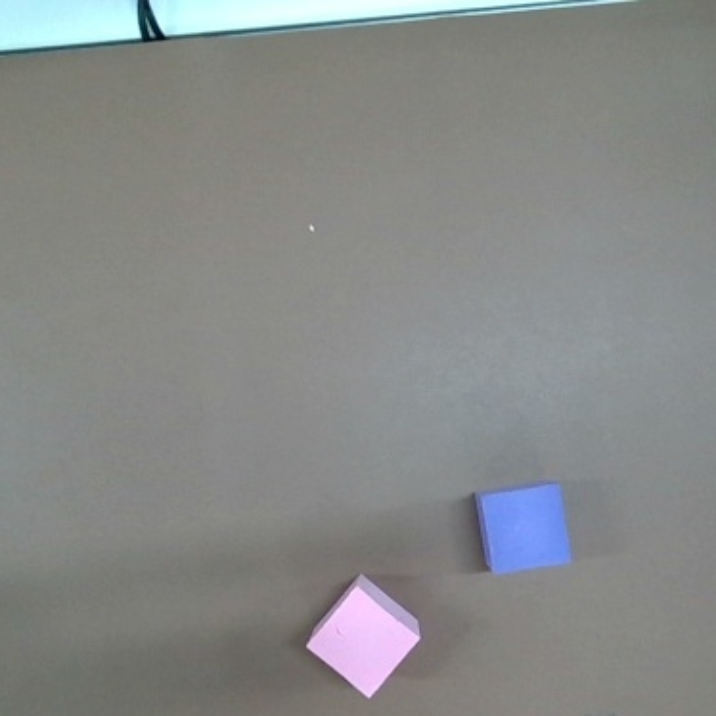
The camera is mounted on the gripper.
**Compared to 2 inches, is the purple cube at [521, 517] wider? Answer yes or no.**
Yes.

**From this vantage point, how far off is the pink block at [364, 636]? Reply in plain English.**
I'd estimate 21.7 inches.

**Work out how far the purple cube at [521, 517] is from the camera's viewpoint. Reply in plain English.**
About 21.5 inches from the camera.

